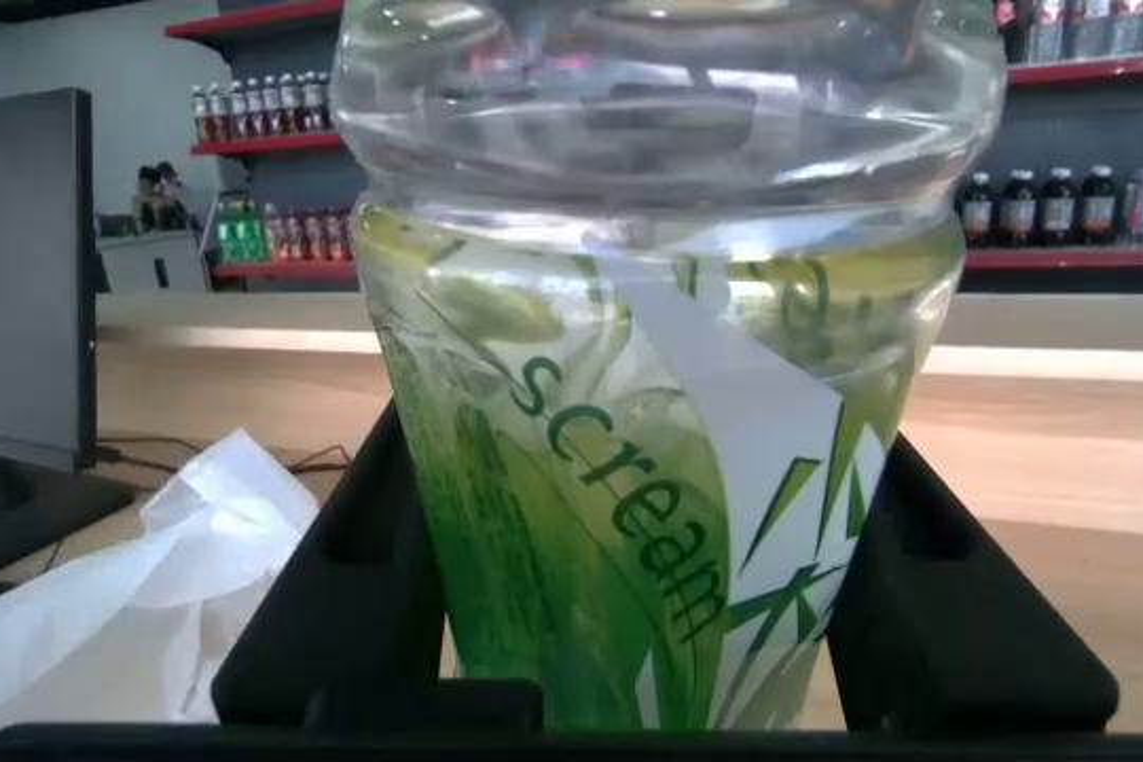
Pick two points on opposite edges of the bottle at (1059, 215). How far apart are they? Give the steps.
Real span ≈ 18.3 cm
Endpoints: (1059, 168), (1059, 244)
Span in the image = 244 - 168 = 76 px
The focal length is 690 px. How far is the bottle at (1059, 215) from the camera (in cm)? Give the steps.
Depth = focal length × real span / span in the image = 690 × 18.3 / 76 = 166.1 cm
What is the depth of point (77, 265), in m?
0.48
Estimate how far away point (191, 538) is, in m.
0.36
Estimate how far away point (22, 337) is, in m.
0.51
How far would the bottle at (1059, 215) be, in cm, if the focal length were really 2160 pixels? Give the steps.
Depth = focal length × real span / span in the image = 2160 × 18.3 / 76 = 520.1 cm
